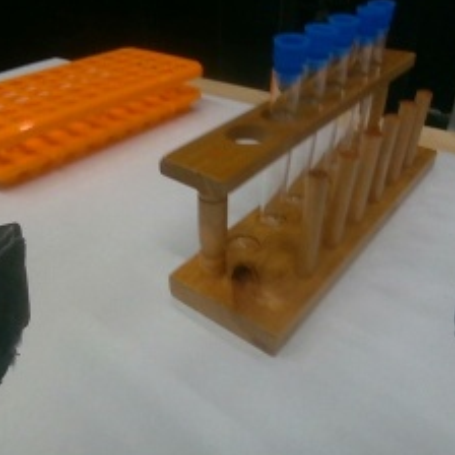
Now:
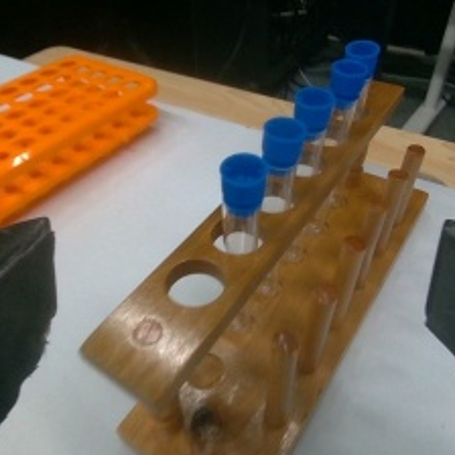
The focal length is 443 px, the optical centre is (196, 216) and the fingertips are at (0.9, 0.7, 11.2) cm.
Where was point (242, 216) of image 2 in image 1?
[287, 84]
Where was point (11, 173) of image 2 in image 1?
[79, 113]
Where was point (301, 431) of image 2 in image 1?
[325, 283]
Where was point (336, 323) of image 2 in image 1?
[353, 218]
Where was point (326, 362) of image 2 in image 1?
[346, 244]
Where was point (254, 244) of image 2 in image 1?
[292, 118]
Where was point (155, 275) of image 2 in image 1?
[216, 130]
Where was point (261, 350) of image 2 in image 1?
[290, 234]
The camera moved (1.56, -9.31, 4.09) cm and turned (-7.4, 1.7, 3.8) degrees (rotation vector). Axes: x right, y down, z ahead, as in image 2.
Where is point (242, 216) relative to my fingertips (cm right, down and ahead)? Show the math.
Match in image 1: (287, 84)
Lens distortion: small
With the camera's turn undone = (287, 84) rotated by (7.4, -1.7, -3.8) degrees = (266, 14)
Shift in y = 14 - 216 = -202 px
Pixels from centre = 14 - 216 = -202 px
Depth = (focal length * move down - pixels from centre * move ahead) / shift = (443 * (-9.31) - (-202) * 4.09) / (-202) = (-4124.33 - (-826.18)) / (-202) = -3298.15 / (-202) = 16.3 cm
Right of the camera = (x - centre x) * depth / focal length = (242 - 196) * 16.3 / 443 = 1.7 cm
Down from the camera = (y - centre y) * depth / focal length = (216 - 216) * 16.3 / 443 = 0.0 cm
From the fingertips = (right, down, depth) - fingertips = (1.7, 0.0, 16.3) - (0.9, 0.7, 11.2) = (0.8, -0.7, 5.1) cm
If I closed now, would that point be between the fingertips? no
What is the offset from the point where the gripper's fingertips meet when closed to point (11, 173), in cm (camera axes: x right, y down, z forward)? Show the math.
Match in image 1: (79, 113)
Lens distortion: small
With the camera's turn undone = (79, 113) rotated by (7.4, -1.7, -3.8) degrees = (51, 58)
Shift in y = 58 - 173 = -115 px
Pixels from centre = 58 - 216 = -158 px
Depth = (focal length * move down - pixels from centre * move ahead) / shift = (443 * (-9.31) - (-158) * 4.09) / (-115) = (-4124.33 - (-646.22)) / (-115) = -3478.11 / (-115) = 30.2 cm
Right of the camera = (x - centre x) * depth / focal length = (11 - 196) * 30.2 / 443 = -12.6 cm
Down from the camera = (y - centre y) * depth / focal length = (173 - 216) * 30.2 / 443 = -2.9 cm
From the fingertips = (right, down, depth) - fingertips = (-12.6, -2.9, 30.2) - (0.9, 0.7, 11.2) = (-13.5, -3.6, 19.0) cm
If I closed now, would that point be between the fingertips? no
